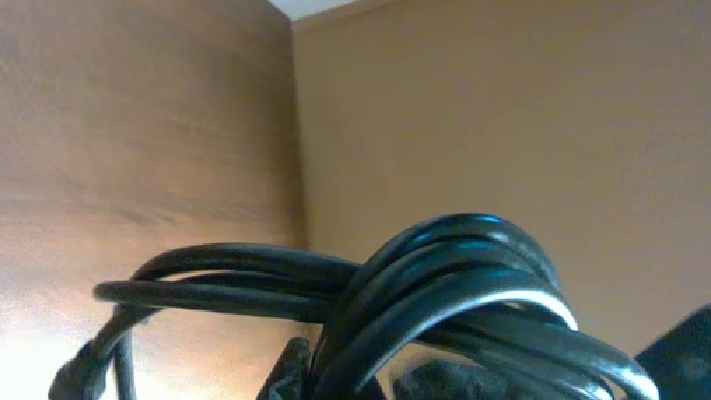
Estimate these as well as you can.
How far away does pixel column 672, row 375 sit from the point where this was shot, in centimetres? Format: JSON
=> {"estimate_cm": 15.7}
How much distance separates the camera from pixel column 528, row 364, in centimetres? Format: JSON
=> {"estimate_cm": 8.7}
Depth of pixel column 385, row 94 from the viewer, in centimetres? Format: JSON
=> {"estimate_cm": 88.4}
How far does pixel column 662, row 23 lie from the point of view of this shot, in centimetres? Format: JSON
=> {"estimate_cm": 73.6}
